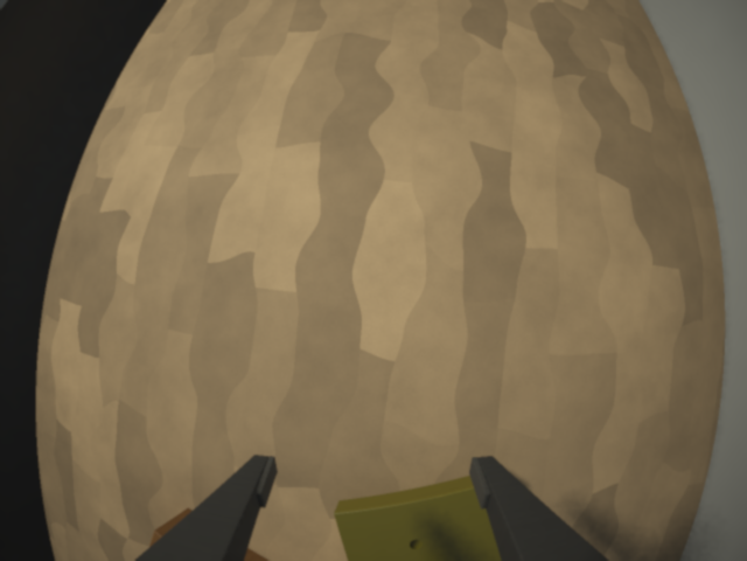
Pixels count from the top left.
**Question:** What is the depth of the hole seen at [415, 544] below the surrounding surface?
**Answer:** 0.004 metres

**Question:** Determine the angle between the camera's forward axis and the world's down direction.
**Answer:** 11°

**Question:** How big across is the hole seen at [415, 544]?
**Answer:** 0.007 metres

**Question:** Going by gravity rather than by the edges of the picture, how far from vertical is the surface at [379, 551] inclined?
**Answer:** 90°

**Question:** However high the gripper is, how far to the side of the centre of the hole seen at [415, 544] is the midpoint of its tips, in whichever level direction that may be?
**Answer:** 0.075 metres

